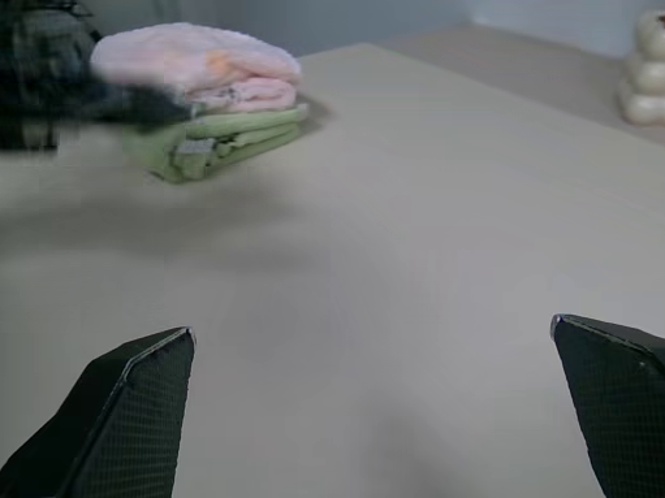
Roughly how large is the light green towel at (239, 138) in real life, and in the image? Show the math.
Real size ≈ 15.1 cm
Edge pixels: (139, 162), (299, 125)
Size in pixels = √((299 − 139)² + (162 − 125)²) = 164 px
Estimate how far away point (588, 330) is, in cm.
8.9
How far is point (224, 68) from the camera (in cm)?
43.3
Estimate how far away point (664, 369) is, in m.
0.070
